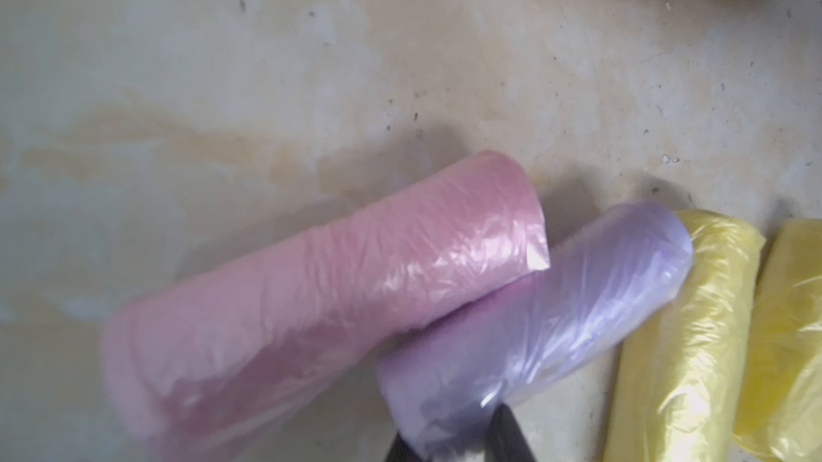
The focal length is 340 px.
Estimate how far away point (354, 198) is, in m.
0.102
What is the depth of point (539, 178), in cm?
12.5
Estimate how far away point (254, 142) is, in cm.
9.4
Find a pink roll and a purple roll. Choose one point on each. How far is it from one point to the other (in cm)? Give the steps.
Pink roll: pixel (330, 287), depth ≈ 7.7 cm
Purple roll: pixel (557, 297), depth ≈ 8.7 cm
Gap in the image plane ≈ 5.4 cm
Depth gap = 8.7 − 7.7 = 1.0 cm
Total distance = √(gap in the image plane² + depth gap²) = √(5.4² + 1.0²) = 5.5 cm
